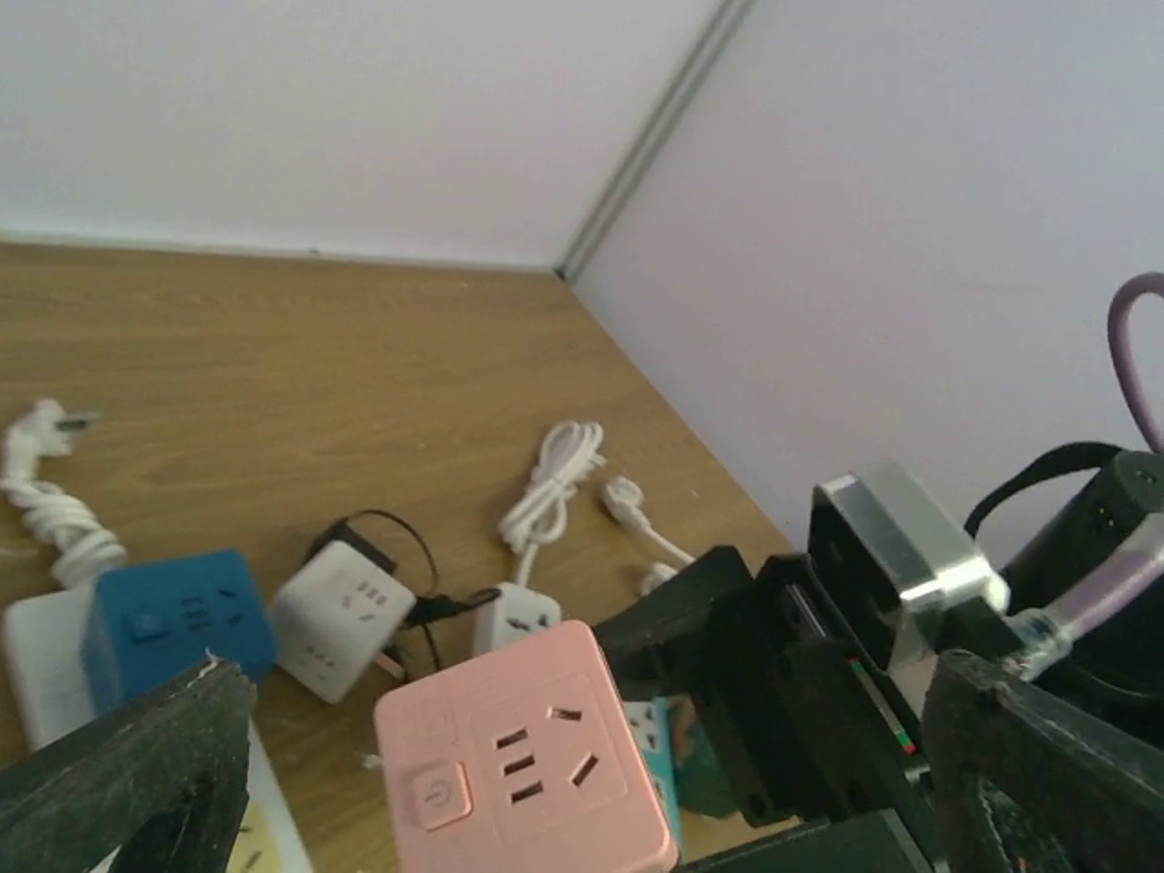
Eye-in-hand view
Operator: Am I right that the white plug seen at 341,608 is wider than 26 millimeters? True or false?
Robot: True.
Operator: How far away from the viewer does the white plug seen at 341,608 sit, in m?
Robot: About 0.372 meters.
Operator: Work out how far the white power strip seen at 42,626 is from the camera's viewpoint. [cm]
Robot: About 31.9 centimeters.
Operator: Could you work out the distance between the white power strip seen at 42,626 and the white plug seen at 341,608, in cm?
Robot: About 12.9 centimeters.
